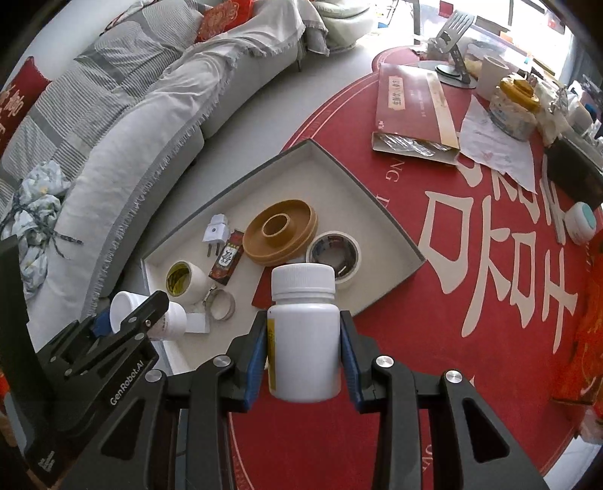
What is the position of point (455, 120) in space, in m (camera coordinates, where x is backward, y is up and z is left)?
(-0.279, 0.232, -0.254)

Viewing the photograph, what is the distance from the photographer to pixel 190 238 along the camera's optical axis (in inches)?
11.23

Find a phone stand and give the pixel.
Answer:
(452, 41)

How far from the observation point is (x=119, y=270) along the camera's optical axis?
2.287 ft

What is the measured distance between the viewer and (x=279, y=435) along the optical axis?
190mm

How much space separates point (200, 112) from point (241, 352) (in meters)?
0.92

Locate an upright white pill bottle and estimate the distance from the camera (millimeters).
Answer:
[303,332], 95 millimeters

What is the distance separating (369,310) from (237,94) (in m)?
1.06

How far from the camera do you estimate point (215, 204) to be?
0.900 feet

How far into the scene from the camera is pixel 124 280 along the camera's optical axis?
2.868 ft

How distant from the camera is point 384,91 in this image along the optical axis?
0.994 ft

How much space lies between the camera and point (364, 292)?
223 mm

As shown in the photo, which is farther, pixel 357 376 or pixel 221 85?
pixel 221 85

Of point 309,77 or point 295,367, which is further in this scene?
point 309,77

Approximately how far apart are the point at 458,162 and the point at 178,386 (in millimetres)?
370

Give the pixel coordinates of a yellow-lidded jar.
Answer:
(514,109)

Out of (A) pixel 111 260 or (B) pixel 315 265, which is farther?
(A) pixel 111 260

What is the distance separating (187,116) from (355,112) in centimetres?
65.7

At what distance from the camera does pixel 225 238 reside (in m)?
0.27

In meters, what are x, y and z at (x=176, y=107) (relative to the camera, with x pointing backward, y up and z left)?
(-0.599, 0.528, 0.446)

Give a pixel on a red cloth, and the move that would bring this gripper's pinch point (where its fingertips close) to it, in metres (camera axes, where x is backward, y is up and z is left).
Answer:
(470, 339), offset (-0.054, -0.047, -0.171)

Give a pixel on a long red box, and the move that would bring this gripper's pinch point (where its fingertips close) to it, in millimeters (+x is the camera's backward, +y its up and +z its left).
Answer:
[410, 109], offset (-147, 263, -162)
